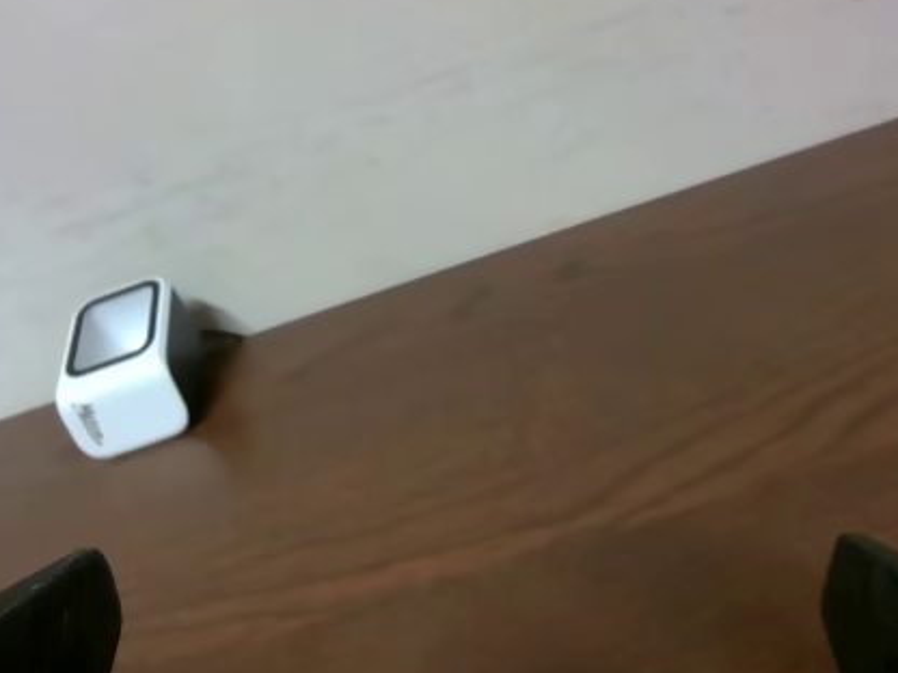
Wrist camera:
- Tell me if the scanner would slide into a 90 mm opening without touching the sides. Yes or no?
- no
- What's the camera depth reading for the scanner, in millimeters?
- 481 mm
